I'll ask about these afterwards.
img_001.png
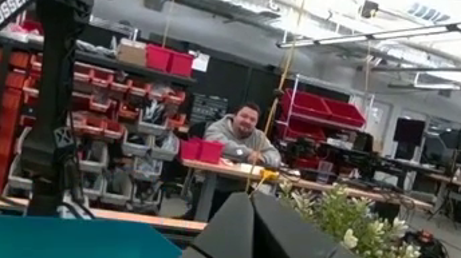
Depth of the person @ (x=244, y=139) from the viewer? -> approximately 2.74 metres
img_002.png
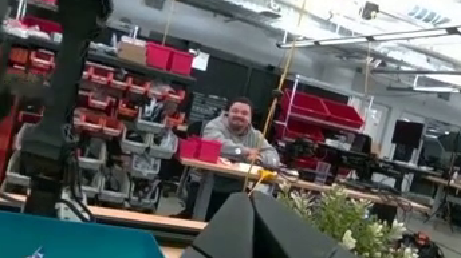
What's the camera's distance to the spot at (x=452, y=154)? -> approximately 4.75 metres
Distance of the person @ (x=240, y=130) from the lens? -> approximately 2.73 metres
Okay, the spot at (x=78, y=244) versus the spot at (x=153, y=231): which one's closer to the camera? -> the spot at (x=78, y=244)
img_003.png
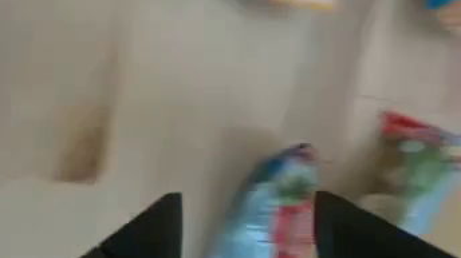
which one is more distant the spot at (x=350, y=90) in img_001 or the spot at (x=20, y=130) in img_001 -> the spot at (x=350, y=90) in img_001
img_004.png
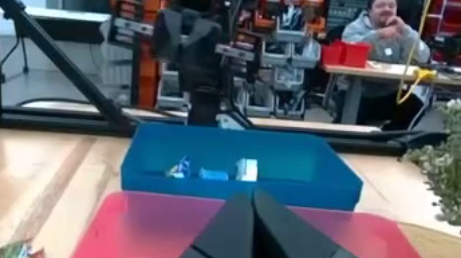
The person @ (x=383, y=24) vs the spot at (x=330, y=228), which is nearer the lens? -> the spot at (x=330, y=228)
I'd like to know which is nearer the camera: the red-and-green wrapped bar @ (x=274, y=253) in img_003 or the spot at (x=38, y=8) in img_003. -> the spot at (x=38, y=8) in img_003
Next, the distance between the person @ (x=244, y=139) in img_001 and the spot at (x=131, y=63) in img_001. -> approximately 0.92 metres
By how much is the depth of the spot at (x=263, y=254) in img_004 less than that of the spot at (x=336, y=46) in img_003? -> 0.09 metres
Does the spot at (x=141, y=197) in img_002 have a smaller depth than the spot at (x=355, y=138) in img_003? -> no
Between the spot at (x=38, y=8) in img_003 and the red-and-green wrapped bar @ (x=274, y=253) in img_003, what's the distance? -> approximately 0.12 metres
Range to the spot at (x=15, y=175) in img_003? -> approximately 0.15 metres
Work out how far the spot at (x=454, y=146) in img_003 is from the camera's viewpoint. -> approximately 0.18 metres
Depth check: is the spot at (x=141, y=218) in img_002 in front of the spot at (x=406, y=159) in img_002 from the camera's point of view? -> yes
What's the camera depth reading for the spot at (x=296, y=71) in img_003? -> approximately 0.17 metres
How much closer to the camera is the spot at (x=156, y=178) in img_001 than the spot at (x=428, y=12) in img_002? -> 2.23 metres
